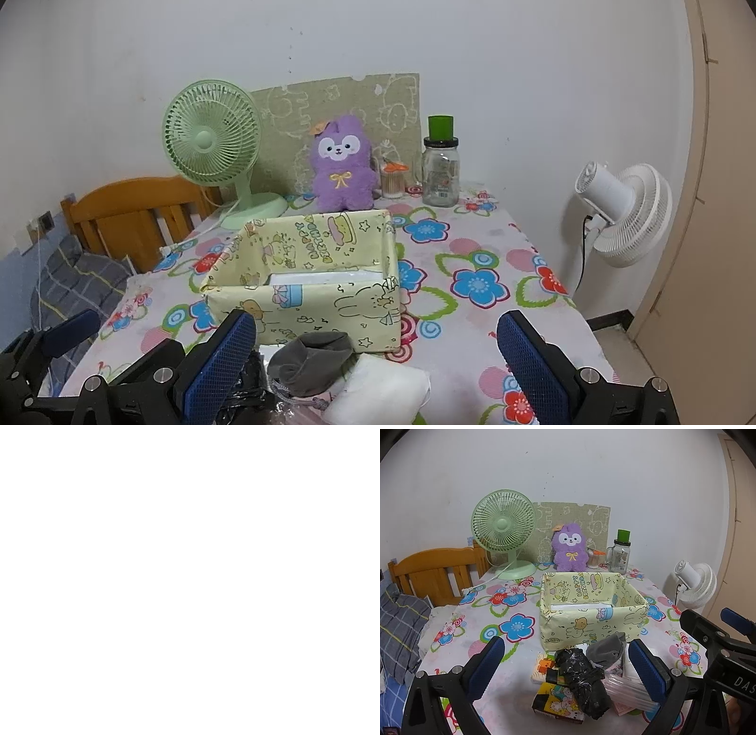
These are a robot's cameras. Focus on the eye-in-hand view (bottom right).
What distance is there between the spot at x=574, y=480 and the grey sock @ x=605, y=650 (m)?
0.656 meters
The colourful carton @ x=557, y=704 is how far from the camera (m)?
0.157 meters
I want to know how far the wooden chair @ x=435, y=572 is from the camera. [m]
0.620 meters
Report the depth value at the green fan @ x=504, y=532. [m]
0.429 meters
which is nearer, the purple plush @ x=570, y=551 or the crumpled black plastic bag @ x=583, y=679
the crumpled black plastic bag
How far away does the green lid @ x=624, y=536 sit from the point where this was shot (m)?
0.566 meters
